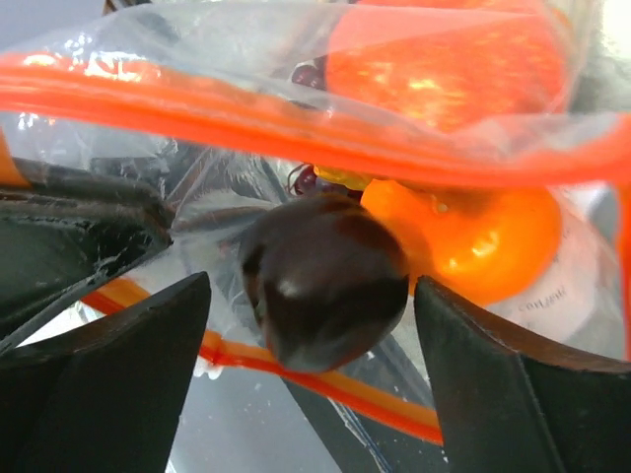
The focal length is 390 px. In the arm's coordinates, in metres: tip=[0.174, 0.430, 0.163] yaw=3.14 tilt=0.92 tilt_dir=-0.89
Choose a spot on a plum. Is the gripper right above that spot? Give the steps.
Plum: at (320, 281)
Where the gripper would land: (309, 282)
Offset right in the image ≈ 0.018 m
Offset up in the image ≈ 0.008 m
Image right, in the arm's axes = (cos(yaw), sin(yaw)) = (cos(3.14), sin(3.14)) = (-1.000, 0.002)
Image up, in the arm's axes = (-sin(yaw), cos(yaw)) = (-0.002, -1.000)
Move = offset right · image right + offset up · image up = 0.018 · (-1.000, 0.002) + 0.008 · (-0.002, -1.000) = (-0.018, -0.008) m
Goal = tip + move = (0.174, 0.430) + (-0.018, -0.008) = (0.156, 0.422) m
Length of the move = √((-0.018)² + (-0.008)²) = 0.01970 m
Lined up (within 0.02 m)? 0.01970 < 0.02, so yes
